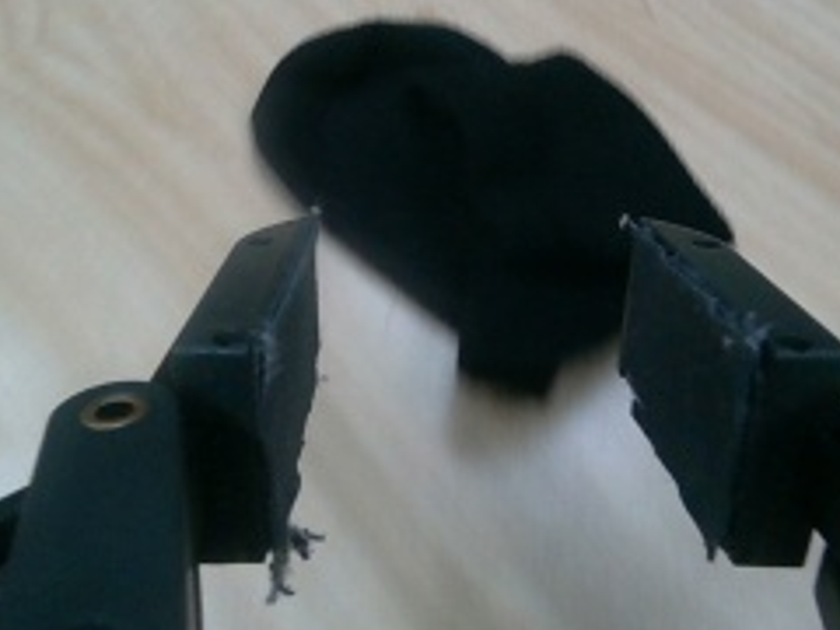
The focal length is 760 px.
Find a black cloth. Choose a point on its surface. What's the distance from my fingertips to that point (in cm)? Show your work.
Where the fingertips would meet: pixel (457, 292), depth ≈ 11.2 cm
Black cloth: pixel (474, 162), depth ≈ 18.5 cm
Forward = object depth - fingertip depth = 18.5 - 11.2 = 7.3 cm
Right of the fingertips ≈ 1.0 cm
Down from the fingertips ≈ -2.7 cm
Total distance = √(forward² + right² + down²) = √(7.3² + 1.0² + (-2.7)²) = 7.8 cm
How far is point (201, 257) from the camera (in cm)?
20.8
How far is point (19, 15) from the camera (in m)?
0.261
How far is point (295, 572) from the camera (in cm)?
16.6
